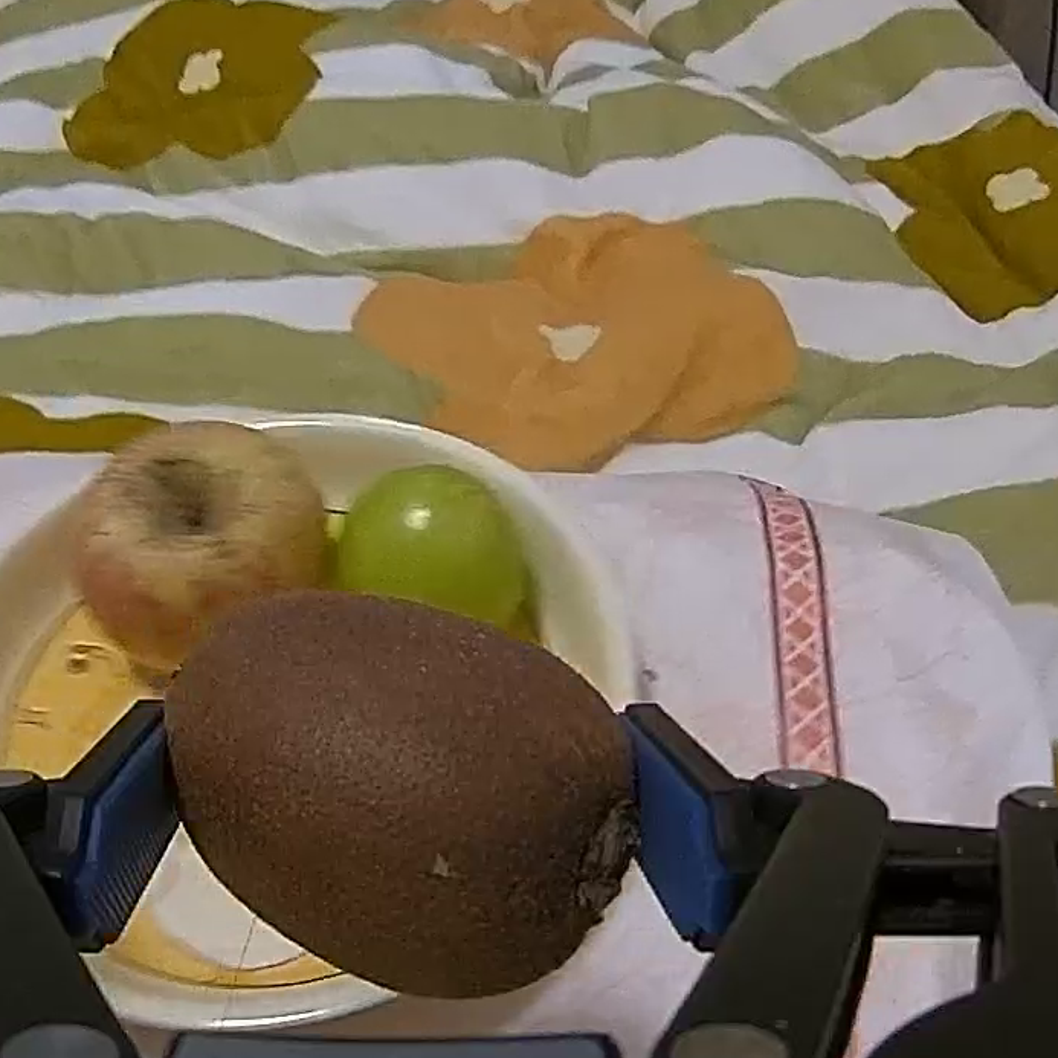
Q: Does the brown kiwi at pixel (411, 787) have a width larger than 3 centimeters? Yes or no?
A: yes
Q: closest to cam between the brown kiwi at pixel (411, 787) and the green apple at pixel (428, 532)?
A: brown kiwi
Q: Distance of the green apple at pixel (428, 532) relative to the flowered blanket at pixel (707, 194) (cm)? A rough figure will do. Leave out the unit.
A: 55
